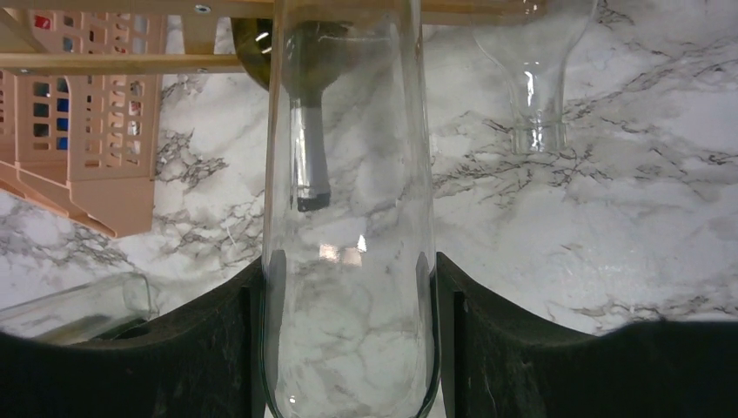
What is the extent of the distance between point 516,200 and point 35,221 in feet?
2.091

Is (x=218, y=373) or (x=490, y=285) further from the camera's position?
(x=490, y=285)

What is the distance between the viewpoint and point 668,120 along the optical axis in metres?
0.249

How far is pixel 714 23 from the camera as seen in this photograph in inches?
9.22

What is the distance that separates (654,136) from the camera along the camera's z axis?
0.253 m

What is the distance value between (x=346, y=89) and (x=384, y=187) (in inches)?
1.66

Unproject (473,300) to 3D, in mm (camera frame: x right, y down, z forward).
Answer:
(26, 22, 94)

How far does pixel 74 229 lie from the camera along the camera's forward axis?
500mm

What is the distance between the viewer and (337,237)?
0.440 feet

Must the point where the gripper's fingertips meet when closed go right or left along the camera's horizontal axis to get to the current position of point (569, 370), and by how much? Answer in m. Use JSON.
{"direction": "right", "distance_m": 0.030}

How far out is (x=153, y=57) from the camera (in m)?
0.258

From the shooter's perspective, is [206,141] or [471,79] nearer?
[471,79]

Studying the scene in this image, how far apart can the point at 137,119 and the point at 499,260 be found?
0.387m

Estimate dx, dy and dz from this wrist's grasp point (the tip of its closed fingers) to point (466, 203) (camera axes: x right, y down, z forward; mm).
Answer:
(82, -25, 157)

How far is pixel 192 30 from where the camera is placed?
0.751ft

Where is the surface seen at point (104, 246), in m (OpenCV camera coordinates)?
(-0.343, 0.046, 0.482)

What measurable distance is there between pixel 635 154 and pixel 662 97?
3.9 centimetres

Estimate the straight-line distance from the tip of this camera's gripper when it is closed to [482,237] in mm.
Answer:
183

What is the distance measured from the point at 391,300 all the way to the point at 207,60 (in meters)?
0.235

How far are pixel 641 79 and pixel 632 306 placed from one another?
0.523 feet

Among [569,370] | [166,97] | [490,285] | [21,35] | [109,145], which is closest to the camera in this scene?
[569,370]

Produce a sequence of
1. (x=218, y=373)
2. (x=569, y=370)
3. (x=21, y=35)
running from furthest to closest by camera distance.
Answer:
(x=21, y=35) > (x=218, y=373) > (x=569, y=370)

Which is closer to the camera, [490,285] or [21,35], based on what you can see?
[21,35]

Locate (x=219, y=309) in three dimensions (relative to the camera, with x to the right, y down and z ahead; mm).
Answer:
(-36, 23, 89)

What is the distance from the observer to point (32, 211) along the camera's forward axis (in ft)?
1.737

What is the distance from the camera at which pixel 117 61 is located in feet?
0.822

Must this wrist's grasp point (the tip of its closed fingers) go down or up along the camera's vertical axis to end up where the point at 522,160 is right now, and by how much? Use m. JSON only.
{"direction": "up", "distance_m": 0.057}
